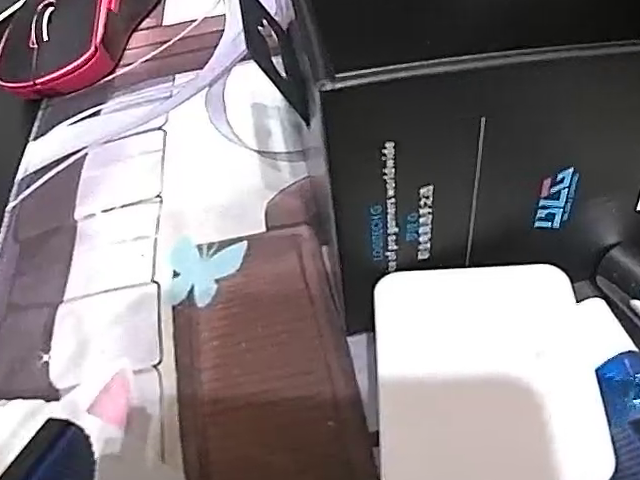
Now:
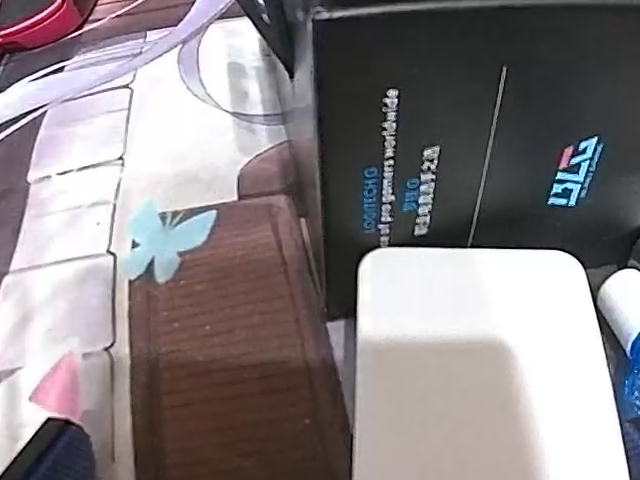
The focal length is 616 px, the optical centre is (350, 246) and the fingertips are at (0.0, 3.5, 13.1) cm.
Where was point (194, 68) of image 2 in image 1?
[221, 109]
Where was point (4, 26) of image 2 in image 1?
[42, 74]
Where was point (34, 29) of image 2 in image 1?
[70, 76]
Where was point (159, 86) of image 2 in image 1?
[189, 127]
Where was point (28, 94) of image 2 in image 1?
[69, 137]
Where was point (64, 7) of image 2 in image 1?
[97, 55]
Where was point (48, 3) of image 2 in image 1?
[82, 51]
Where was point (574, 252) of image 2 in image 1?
[561, 266]
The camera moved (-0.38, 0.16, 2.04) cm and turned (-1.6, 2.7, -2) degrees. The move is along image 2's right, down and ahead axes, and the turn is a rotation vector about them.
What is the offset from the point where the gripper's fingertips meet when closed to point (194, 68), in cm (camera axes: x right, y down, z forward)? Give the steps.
Match in image 1: (221, 109)
Lens distortion: too large to triangulate
Estimated depth ≈ 20.1 cm
Right of the camera ≈ -5.4 cm
Down from the camera ≈ -6.1 cm
Offset = (right, down, depth) - fingertips = (-5.4, -6.1, 20.1) - (0.0, 3.5, 13.1) = (-5.4, -9.6, 7.0) cm
If I closed now, would that point be between the fingertips? no
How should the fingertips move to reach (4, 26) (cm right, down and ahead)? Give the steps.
Match in image 1: (42, 74)
Lens distortion: too large to triangulate
Estimated depth ≈ 19.9 cm
Right of the camera ≈ -13.3 cm
Down from the camera ≈ -8.5 cm
Offset = (right, down, depth) - fingertips = (-13.3, -8.5, 19.9) - (0.0, 3.5, 13.1) = (-13.3, -12.0, 6.8) cm
If I closed now, would that point be between the fingertips? no
